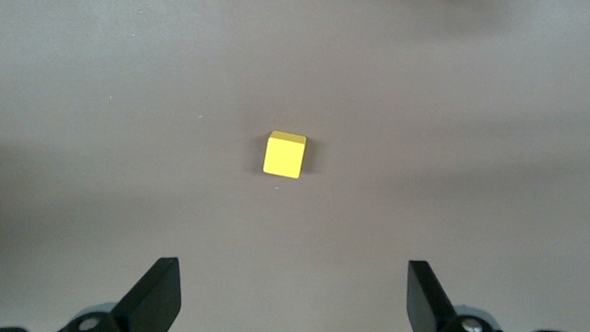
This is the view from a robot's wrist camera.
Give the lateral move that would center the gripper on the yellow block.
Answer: 3.6cm to the left
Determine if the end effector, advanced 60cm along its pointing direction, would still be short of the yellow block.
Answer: No
